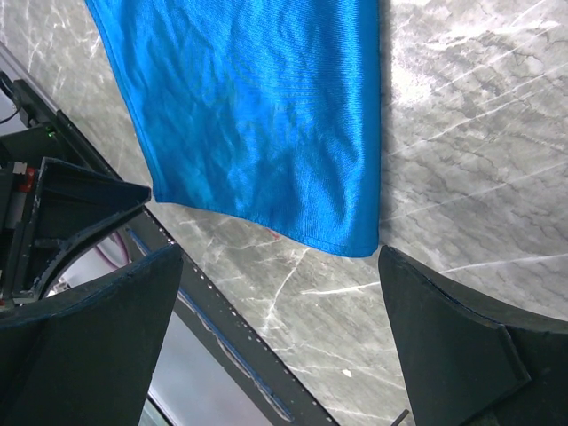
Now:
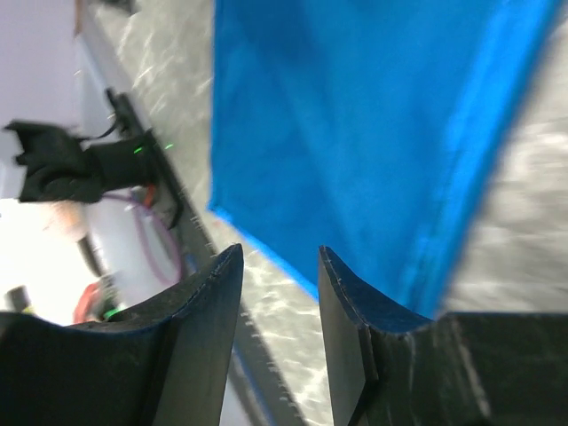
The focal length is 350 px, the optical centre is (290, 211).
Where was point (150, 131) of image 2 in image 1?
[59, 113]
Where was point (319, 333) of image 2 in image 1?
[261, 261]
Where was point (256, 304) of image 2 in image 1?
[202, 256]
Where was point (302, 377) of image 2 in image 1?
[260, 310]
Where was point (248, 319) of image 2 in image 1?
[201, 274]
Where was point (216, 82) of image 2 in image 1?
[104, 37]
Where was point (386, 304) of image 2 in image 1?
on the gripper
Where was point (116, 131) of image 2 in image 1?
[24, 123]
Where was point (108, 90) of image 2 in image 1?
[1, 79]
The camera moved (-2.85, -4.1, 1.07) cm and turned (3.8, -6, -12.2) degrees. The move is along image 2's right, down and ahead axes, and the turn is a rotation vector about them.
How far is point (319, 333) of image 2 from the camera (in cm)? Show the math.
In image 1: (261, 261)
Lens distortion: small
Corrected for the turn = (261, 261) rotated by (-3.8, 6, 12.2) degrees = (285, 281)
Shift in y = 281 - 333 = -52 px
Pixels from centre = 281 - 211 = 70 px
Depth = (focal length * move down - pixels from centre * move ahead) / shift = (350 * (-4.1) - 70 * 1.07) / (-52) = (-1435 - 74.9) / (-52) = -1509.9 / (-52) = 29.0 cm
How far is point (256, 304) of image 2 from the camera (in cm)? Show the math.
In image 1: (202, 256)
Lens distortion: small
Corrected for the turn = (202, 256) rotated by (-3.8, 6, 12.2) degrees = (229, 263)
Shift in y = 263 - 304 = -41 px
Pixels from centre = 263 - 211 = 52 px
Depth = (focal length * move down - pixels from centre * move ahead) / shift = (350 * (-4.1) - 52 * 1.07) / (-41) = (-1435 - 55.64) / (-41) = -1490.64 / (-41) = 36.4 cm
